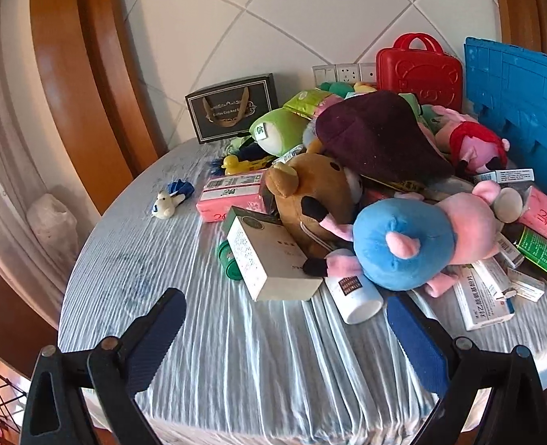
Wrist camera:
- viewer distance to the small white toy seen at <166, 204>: 46.2 centimeters
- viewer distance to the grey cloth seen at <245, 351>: 24.4 centimeters
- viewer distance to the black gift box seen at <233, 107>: 70.8 centimeters
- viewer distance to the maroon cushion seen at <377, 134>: 26.9 centimeters
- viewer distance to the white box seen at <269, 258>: 25.8 centimeters
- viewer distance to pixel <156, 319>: 8.1 centimeters
